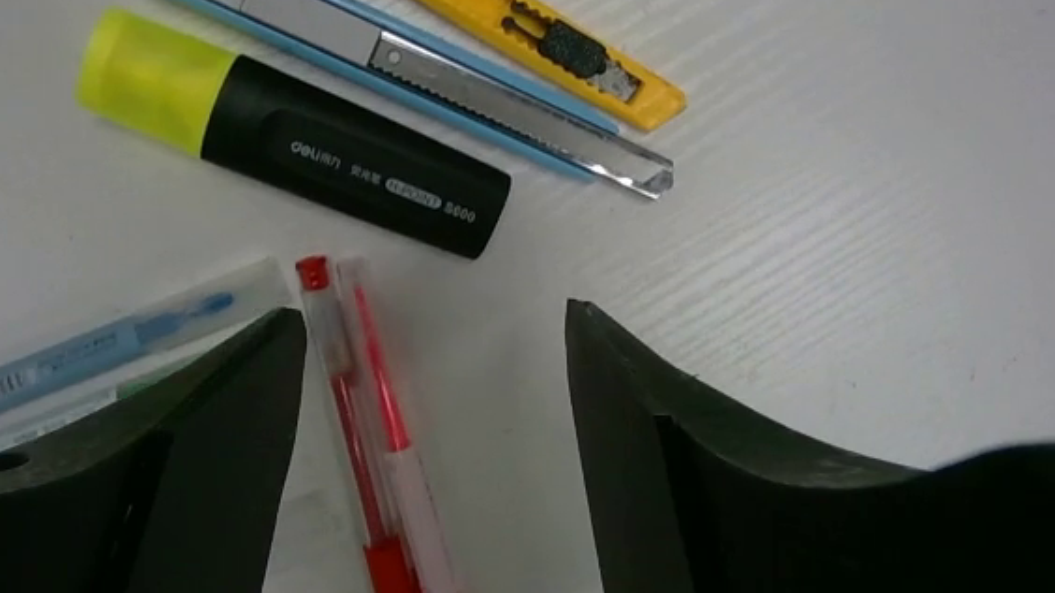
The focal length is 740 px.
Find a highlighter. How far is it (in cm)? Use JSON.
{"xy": [217, 105], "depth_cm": 17.6}
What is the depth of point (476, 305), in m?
0.202
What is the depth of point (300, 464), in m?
0.209
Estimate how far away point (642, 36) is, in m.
0.189
